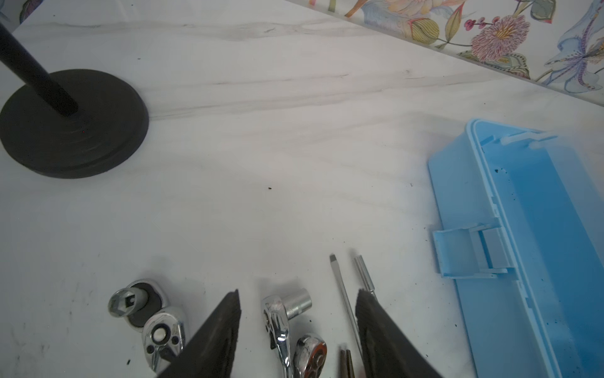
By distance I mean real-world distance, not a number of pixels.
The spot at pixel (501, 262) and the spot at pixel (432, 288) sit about 2.8 inches from each other.
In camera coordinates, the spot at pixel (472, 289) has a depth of 8.4 inches.
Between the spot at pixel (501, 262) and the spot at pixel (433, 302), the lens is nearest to the spot at pixel (501, 262).
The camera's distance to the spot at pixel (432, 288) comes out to 9.1 inches.
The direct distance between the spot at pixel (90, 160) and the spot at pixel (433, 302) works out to 14.2 inches.
